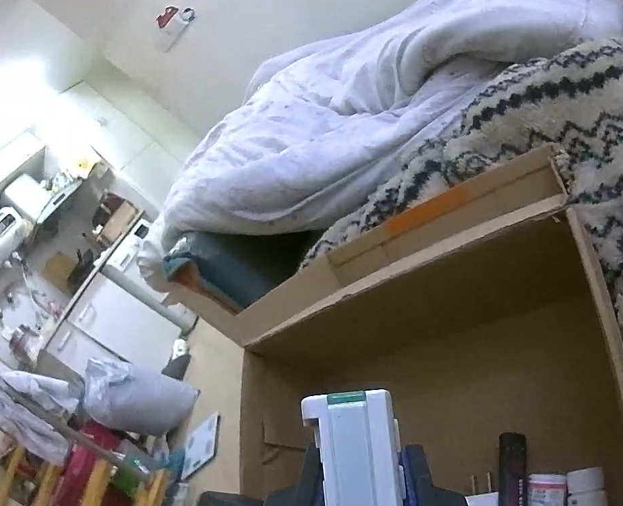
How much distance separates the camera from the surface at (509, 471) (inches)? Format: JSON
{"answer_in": 8.4}
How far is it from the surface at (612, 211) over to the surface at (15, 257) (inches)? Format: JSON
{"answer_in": 129.4}
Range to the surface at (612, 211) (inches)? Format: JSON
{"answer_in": 10.8}
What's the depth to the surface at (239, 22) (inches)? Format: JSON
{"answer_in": 61.6}
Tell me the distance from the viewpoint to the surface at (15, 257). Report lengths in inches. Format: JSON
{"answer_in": 98.5}
